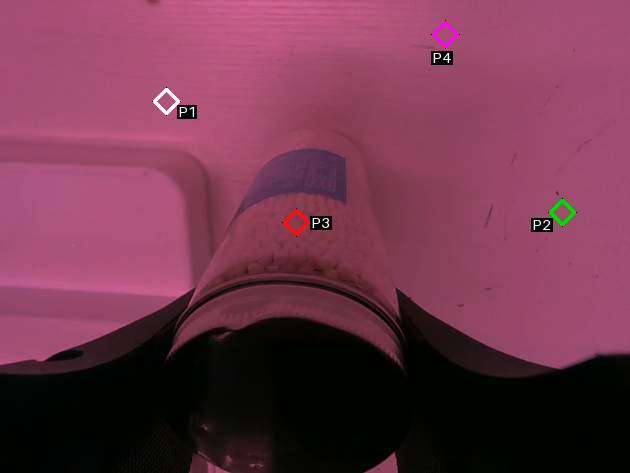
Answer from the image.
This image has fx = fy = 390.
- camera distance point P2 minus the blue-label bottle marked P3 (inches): 5.4
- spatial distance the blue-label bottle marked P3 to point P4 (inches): 6.2
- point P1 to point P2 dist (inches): 10.0
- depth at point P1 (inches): 8.7
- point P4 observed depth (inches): 8.0
